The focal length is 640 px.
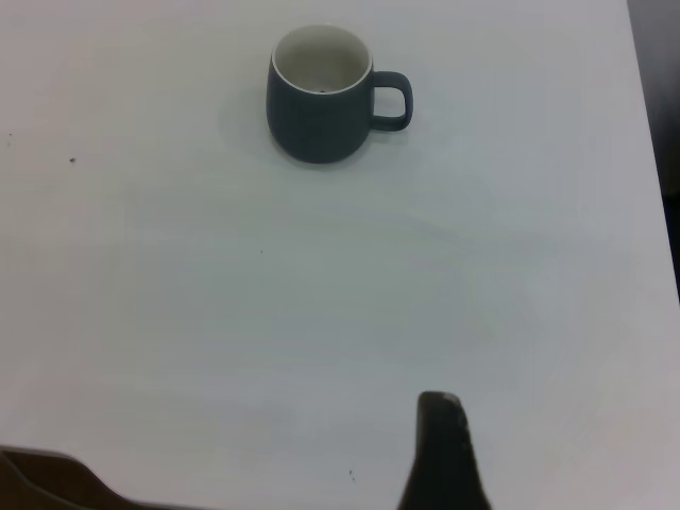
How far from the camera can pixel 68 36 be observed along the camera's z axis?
0.63 meters

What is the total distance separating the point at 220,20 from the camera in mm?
646

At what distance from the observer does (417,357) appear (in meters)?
0.49

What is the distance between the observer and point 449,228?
0.55 metres

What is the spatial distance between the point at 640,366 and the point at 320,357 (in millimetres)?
244

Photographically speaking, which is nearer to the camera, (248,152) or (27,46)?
(248,152)

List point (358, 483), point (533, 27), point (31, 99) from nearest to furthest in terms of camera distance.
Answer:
1. point (358, 483)
2. point (31, 99)
3. point (533, 27)

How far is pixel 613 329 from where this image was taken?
1.677ft

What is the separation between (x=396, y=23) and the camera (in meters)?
0.65

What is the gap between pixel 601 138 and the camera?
0.60 metres

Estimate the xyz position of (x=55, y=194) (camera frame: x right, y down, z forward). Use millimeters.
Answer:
(-233, -55, 547)

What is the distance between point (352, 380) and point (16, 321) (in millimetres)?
259

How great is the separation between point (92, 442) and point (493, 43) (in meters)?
0.51

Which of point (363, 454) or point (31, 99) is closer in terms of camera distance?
point (363, 454)

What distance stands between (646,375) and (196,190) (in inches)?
15.32

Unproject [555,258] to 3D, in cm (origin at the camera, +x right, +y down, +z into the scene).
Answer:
(18.3, -0.1, 53.8)

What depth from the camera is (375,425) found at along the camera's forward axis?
470 millimetres

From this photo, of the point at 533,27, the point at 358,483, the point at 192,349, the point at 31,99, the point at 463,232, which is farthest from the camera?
the point at 533,27

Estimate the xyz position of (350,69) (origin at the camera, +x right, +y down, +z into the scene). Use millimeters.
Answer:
(14, -163, 554)

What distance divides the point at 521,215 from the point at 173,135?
1.028 ft

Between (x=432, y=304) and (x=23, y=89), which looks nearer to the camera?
(x=432, y=304)

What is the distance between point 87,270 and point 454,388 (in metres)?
0.30

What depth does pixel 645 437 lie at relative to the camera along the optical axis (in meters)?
0.47
